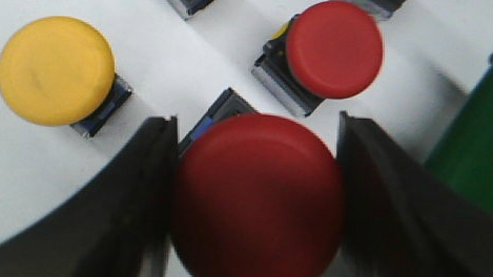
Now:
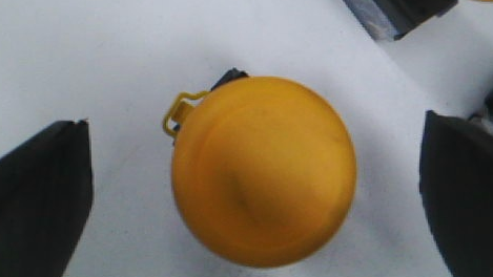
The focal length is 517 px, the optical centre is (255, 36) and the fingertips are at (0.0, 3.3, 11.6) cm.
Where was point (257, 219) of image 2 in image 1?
[47, 94]
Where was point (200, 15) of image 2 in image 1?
[54, 9]
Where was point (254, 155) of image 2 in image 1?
[46, 58]
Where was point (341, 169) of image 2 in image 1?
[100, 64]
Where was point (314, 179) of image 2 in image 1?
[82, 70]
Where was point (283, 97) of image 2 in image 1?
[66, 25]
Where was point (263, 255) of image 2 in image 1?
[51, 115]
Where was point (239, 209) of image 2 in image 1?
[36, 89]
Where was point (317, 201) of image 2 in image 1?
[84, 82]
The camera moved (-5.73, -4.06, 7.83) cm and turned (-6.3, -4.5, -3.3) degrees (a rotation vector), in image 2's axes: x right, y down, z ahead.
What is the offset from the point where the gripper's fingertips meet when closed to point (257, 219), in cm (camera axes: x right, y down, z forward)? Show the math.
In image 1: (47, 94)
Lens distortion: small
With the camera's turn undone = (47, 94) rotated by (6.3, 4.5, 3.3) degrees = (92, 26)
Parallax in y = 26 − 219 = -193 px
Pixels from centre = 26 − 36 = -10 px
Depth = (focal length × move down − pixels from centre × move ahead) ÷ parallax = (517 × (-4.06) − (-10) × 7.83) ÷ (-193) = (-2099.02 − (-78.3)) ÷ (-193) = -2020.72 ÷ (-193) = 10.5 cm
Right of the camera = (x − centre x) × depth ÷ focal length = (257 − 255) × 10.5 ÷ 517 = 0.0 cm
Down from the camera = (y − centre y) × depth ÷ focal length = (219 − 36) × 10.5 ÷ 517 = 3.7 cm
From the fingertips = (right, down, depth) − fingertips = (0.0, 3.7, 10.5) − (0.0, 3.3, 11.6) = (0.0, 0.4, -1.1) cm
Between the fingers? yes
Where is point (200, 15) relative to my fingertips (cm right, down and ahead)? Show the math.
In image 1: (54, 9)
Lens distortion: small
With the camera's turn undone = (54, 9) rotated by (6.3, 4.5, 3.3) degrees = (101, -57)
Parallax in x = 101 − 200 = -99 px
Pixels from centre = 101 − 255 = -154 px
Depth = (focal length × move right − pixels from centre × move ahead) ÷ parallax = (517 × (-5.73) − (-154) × 7.83) ÷ (-99) = (-2962.41 − (-1205.82)) ÷ (-99) = -1756.59 ÷ (-99) = 17.7 cm
Right of the camera = (x − centre x) × depth ÷ focal length = (200 − 255) × 17.7 ÷ 517 = -1.9 cm
Down from the camera = (y − centre y) × depth ÷ focal length = (15 − 36) × 17.7 ÷ 517 = -0.7 cm
From the fingertips = (right, down, depth) − fingertips = (-1.9, -0.7, 17.7) − (0.0, 3.3, 11.6) = (-1.9, -4.0, 6.1) cm
Between the fingers? no
